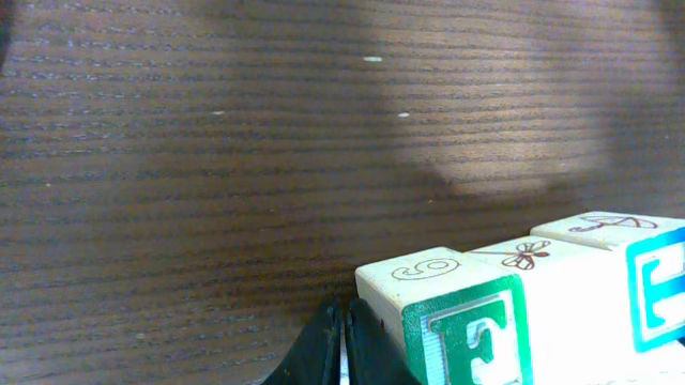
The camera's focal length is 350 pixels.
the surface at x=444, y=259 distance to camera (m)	0.090
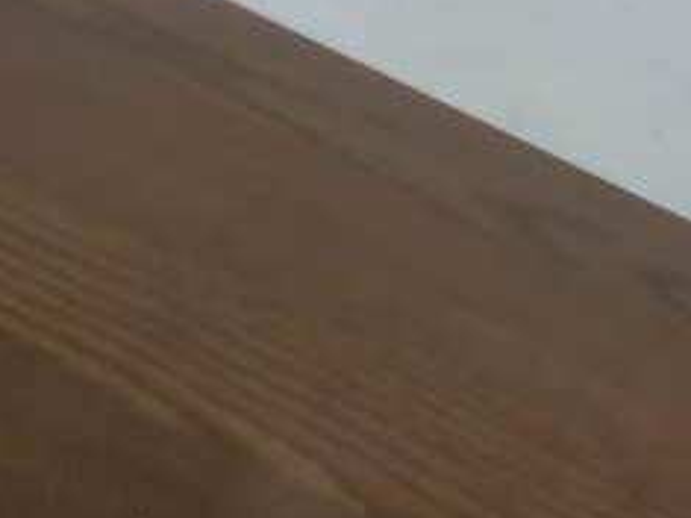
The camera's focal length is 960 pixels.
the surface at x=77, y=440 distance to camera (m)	0.310
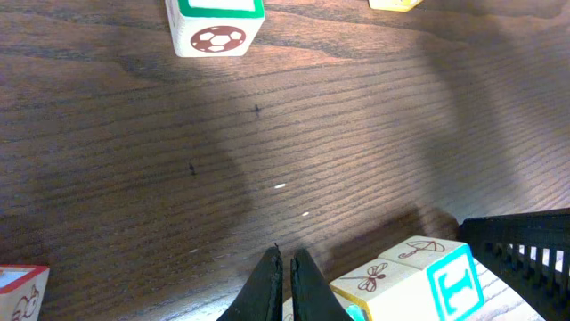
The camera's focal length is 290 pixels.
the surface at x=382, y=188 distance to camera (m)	0.154
